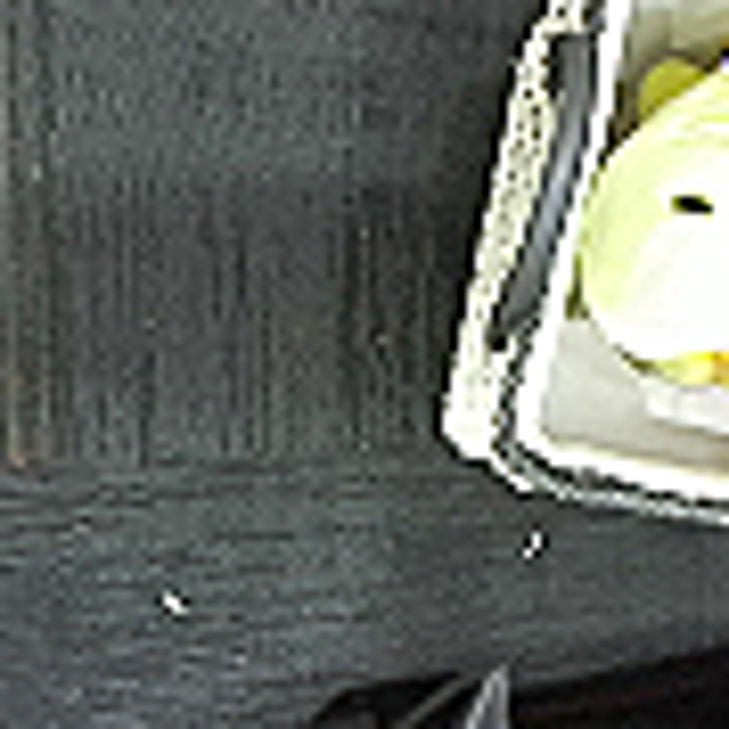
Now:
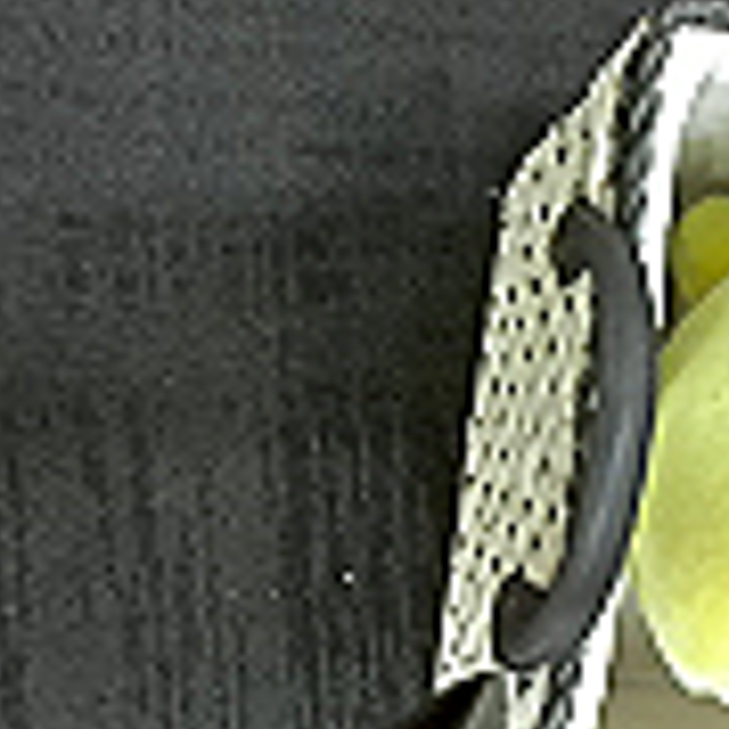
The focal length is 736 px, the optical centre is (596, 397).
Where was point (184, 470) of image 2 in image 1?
[271, 242]
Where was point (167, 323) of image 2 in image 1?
[265, 131]
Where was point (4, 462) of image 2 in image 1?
[146, 216]
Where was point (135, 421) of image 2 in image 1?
[238, 200]
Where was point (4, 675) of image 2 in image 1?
[142, 368]
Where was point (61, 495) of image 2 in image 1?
[183, 245]
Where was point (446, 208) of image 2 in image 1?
[474, 69]
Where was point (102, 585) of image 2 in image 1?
[210, 315]
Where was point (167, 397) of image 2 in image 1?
[263, 186]
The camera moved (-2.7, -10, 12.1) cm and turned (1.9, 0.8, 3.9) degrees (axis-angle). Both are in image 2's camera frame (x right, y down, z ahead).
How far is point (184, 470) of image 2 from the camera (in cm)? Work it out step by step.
Same point in image 1: (271, 242)
Lens distortion: small
With the camera's turn undone = (271, 242) rotated by (-1.9, -0.8, -3.9) degrees = (252, 289)
Shift in y = 289 - 470 = -181 px
Pixels from centre = 289 - 397 = -108 px
Depth = (focal length × move down - pixels from centre × move ahead) / shift = (736 × (-10) - (-108) × 12.1) / (-181) = (-7360 - (-1306.8)) / (-181) = -6053.2 / (-181) = 33.4 cm
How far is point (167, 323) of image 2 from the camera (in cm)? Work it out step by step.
Same point in image 1: (265, 131)
Lens distortion: small
With the camera's turn undone = (265, 131) rotated by (-1.9, -0.8, -3.9) degrees = (240, 180)
Shift in y = 180 - 323 = -143 px
Pixels from centre = 180 - 397 = -217 px
Depth = (focal length × move down - pixels from centre × move ahead) / shift = (736 × (-10) - (-217) × 12.1) / (-143) = (-7360 - (-2625.7)) / (-143) = -4734.3 / (-143) = 33.1 cm
